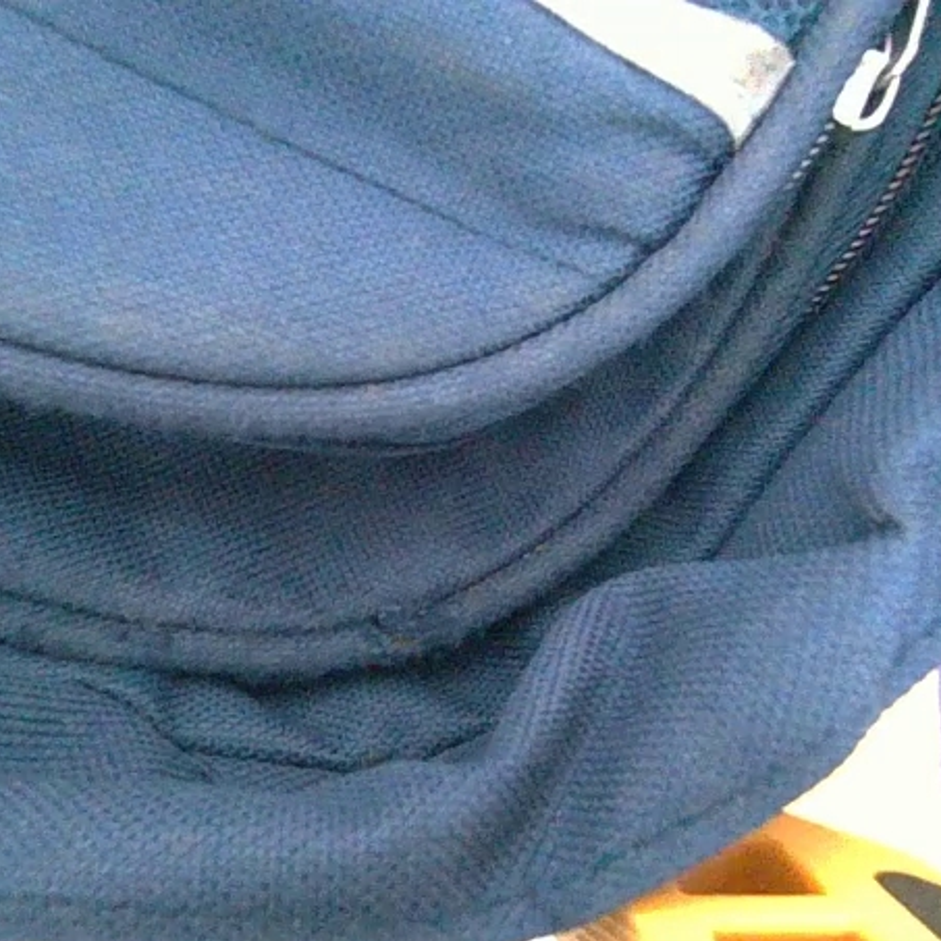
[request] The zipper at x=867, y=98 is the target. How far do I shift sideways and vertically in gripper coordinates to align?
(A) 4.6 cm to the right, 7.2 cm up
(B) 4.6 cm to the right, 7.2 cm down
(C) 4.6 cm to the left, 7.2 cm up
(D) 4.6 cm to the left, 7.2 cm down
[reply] (A)
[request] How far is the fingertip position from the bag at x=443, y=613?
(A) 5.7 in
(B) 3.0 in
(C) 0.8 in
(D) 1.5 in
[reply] (C)
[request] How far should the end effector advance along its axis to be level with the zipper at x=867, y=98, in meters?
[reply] 0.018 m
